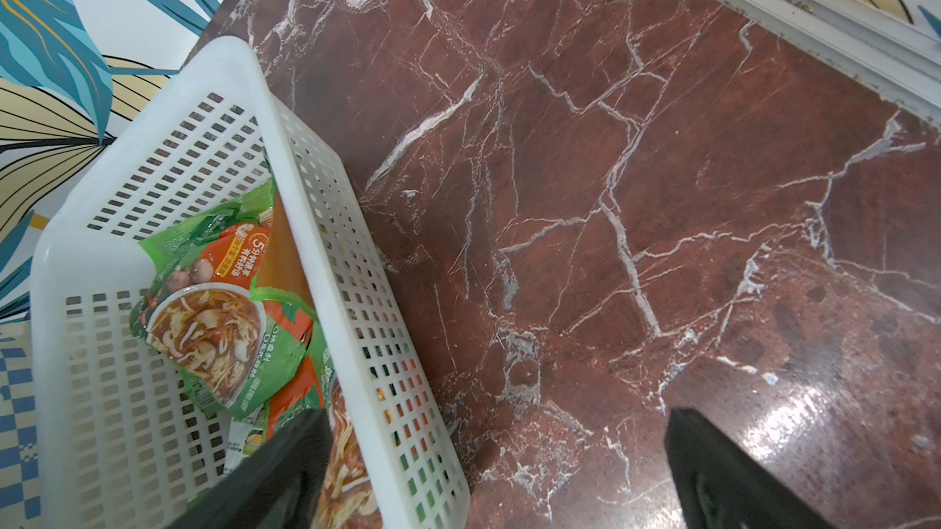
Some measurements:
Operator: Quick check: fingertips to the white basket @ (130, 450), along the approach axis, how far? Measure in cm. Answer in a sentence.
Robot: Along the gripper's pointing direction, the white basket lies ahead of the fingertips by 10.0 cm.
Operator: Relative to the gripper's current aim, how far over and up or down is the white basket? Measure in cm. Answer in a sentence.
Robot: To aim the arm at the white basket, jog it 26.9 cm left and 16.9 cm down.
